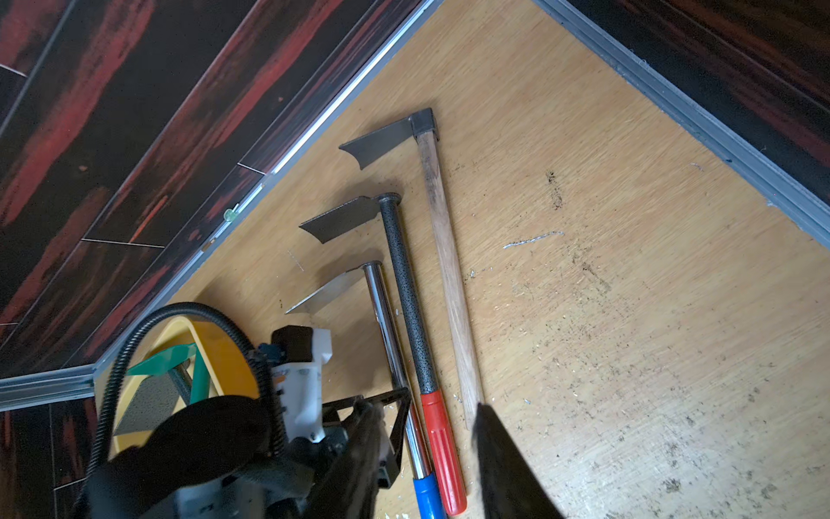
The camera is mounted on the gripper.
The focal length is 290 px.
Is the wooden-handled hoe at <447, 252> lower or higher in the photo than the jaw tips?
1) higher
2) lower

1

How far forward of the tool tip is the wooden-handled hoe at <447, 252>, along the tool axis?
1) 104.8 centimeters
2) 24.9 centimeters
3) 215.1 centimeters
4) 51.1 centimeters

2

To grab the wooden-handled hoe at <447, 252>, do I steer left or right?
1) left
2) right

2

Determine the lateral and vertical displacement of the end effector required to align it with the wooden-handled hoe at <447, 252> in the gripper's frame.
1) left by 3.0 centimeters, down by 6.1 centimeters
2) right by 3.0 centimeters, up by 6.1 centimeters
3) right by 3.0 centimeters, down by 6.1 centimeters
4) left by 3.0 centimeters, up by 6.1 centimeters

3

